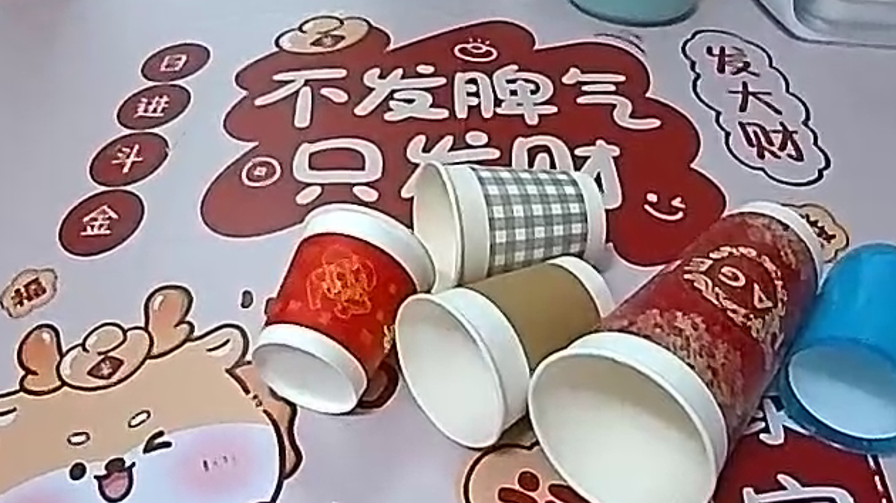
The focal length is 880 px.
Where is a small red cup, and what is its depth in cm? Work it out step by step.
Position in the image: (334, 311)
Edge pixels: (301, 407), (381, 213)
Size in pixels = √((381 - 301)² + (407 - 213)²) = 210 px
Actual size ≈ 9.9 cm
Depth = focal length × actual size / size in pixels = 880 × 9.9 / 210 = 41.5 cm
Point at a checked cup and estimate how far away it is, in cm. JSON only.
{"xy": [514, 233], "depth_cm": 43.0}
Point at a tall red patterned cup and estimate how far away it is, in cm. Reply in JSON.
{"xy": [680, 382], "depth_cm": 31.8}
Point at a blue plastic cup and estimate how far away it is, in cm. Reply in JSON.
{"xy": [862, 350], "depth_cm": 36.9}
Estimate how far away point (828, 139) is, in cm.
59.6
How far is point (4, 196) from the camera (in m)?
0.53
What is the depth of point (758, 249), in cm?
39.5
